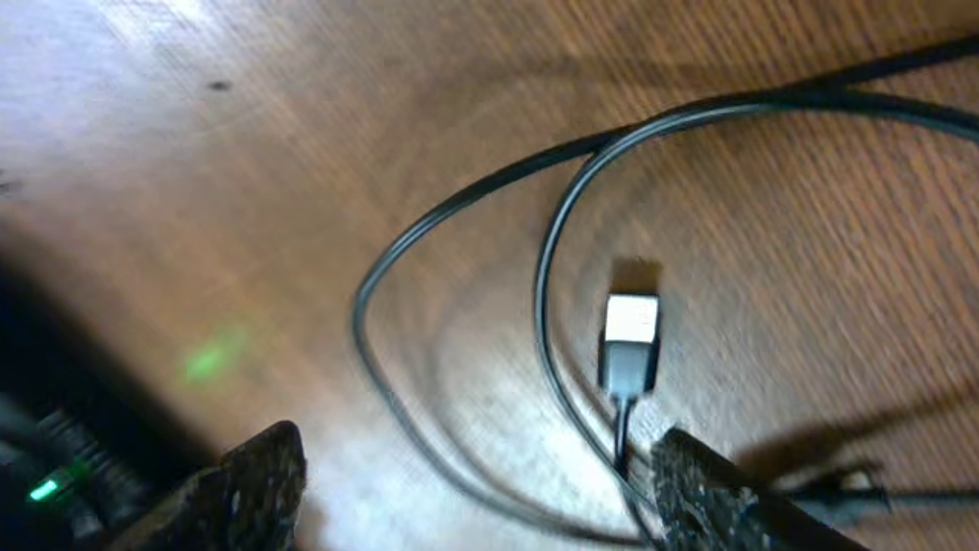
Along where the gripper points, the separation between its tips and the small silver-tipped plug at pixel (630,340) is 0.031 metres.
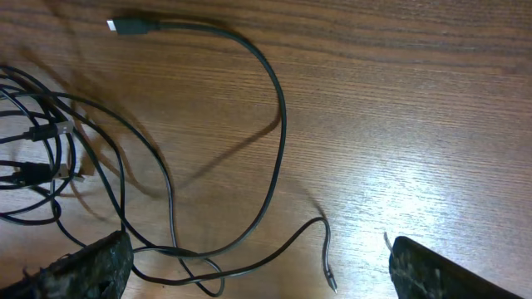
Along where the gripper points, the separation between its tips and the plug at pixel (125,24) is 0.147 metres.
